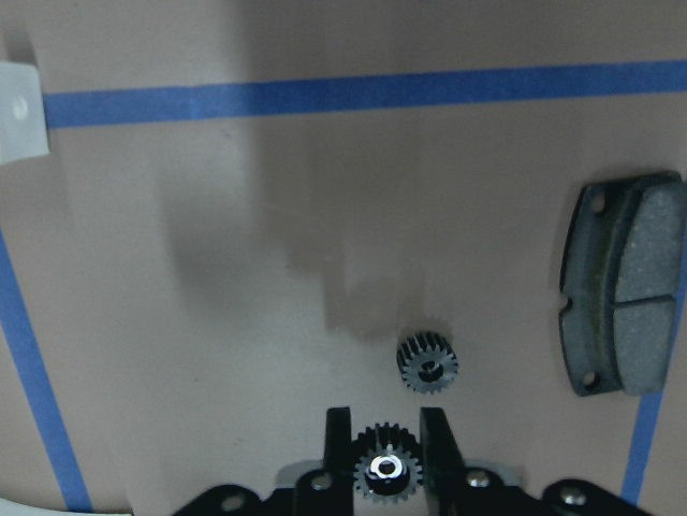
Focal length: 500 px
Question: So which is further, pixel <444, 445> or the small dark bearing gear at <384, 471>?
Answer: Of pixel <444, 445> and the small dark bearing gear at <384, 471>, the camera is farther from the small dark bearing gear at <384, 471>.

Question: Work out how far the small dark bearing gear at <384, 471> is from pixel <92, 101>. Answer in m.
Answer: Straight-line distance, the small dark bearing gear at <384, 471> to pixel <92, 101>: 0.142 meters.

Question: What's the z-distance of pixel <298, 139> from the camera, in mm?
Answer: The camera is separated from pixel <298, 139> by 159 millimeters.

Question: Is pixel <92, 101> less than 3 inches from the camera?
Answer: No.

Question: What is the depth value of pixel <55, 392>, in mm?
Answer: Pixel <55, 392> is at a depth of 184 millimeters.

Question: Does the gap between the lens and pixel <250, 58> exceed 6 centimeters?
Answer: Yes.

